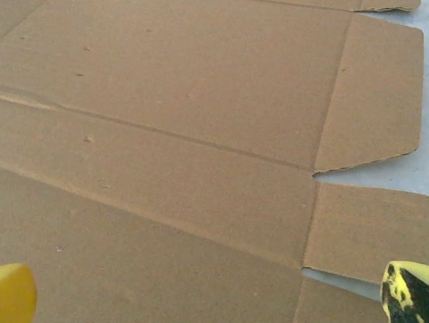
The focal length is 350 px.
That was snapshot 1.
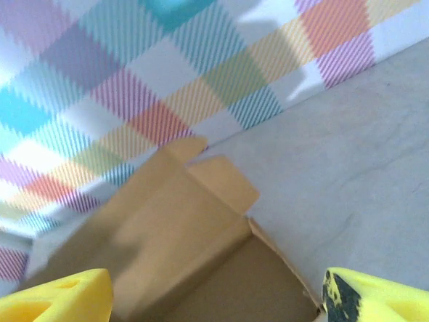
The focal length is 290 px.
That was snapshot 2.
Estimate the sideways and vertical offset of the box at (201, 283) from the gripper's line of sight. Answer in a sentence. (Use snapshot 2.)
It needs 2.2 centimetres left and 31.7 centimetres down.

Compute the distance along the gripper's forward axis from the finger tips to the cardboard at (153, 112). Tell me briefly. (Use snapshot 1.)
The cardboard at (153, 112): 14.3 centimetres.

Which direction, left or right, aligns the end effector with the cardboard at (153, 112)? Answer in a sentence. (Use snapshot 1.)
It's left for the cardboard at (153, 112).

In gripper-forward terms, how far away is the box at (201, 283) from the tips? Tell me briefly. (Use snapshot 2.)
Close to 29.5 centimetres.

